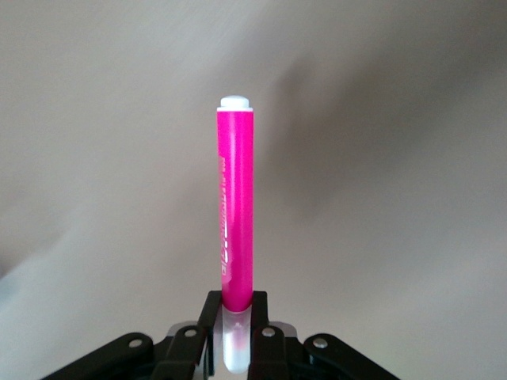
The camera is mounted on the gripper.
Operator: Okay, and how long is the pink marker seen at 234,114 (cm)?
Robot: 9.7
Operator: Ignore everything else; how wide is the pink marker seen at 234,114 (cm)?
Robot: 1.4
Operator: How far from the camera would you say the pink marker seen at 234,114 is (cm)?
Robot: 11.8
